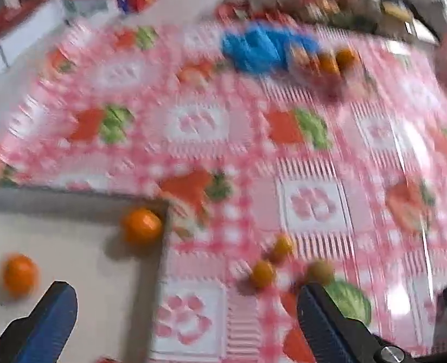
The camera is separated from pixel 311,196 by 35.0 cm.
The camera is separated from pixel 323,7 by 98.1 cm.
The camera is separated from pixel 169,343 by 24.6 cm.
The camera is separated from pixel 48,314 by 7.8 cm.
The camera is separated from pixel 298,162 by 38.2 cm.
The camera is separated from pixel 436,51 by 59.9 cm.
